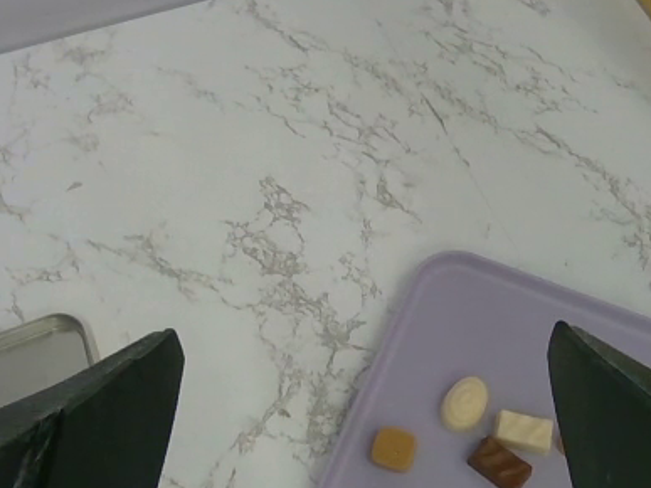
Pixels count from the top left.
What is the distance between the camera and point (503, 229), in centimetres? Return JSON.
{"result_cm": 49.3}

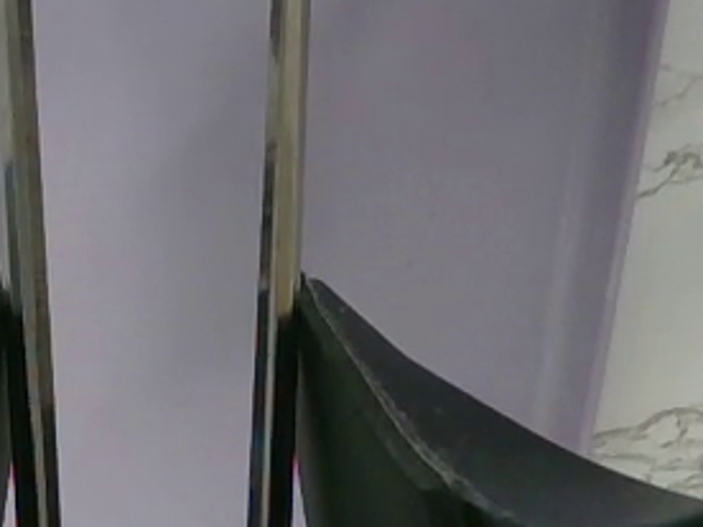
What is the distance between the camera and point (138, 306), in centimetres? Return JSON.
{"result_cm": 22.4}

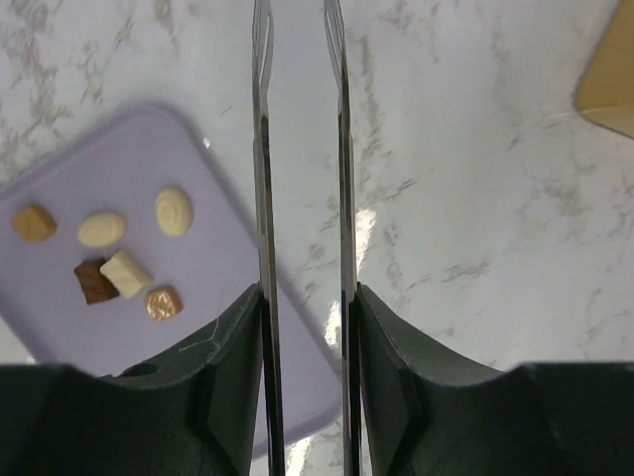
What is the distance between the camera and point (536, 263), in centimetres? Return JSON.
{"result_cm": 32.1}

